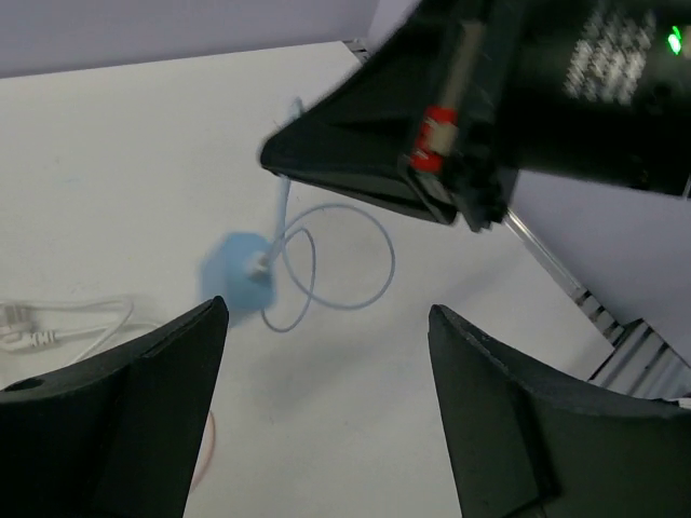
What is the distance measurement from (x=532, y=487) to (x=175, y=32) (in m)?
0.704

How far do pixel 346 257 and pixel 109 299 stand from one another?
265 mm

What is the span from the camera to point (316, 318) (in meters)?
0.475

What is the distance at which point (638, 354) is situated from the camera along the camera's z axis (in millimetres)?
602

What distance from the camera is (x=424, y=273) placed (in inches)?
21.96

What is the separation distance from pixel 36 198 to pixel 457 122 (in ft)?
1.594

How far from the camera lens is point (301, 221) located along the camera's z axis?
539mm

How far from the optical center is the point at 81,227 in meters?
0.444

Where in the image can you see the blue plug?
[240, 272]

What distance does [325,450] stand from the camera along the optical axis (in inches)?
15.92

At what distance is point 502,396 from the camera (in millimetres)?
82

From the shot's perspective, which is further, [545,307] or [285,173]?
[545,307]

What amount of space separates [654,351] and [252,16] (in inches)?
31.24

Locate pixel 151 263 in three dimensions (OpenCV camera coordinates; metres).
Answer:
(-0.204, 0.002, 0.447)

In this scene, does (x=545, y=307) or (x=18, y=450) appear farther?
(x=545, y=307)

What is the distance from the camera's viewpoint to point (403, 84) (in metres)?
0.155

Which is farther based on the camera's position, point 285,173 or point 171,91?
point 171,91

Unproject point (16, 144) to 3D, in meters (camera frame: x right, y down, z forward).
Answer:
(-0.369, -0.133, 0.471)
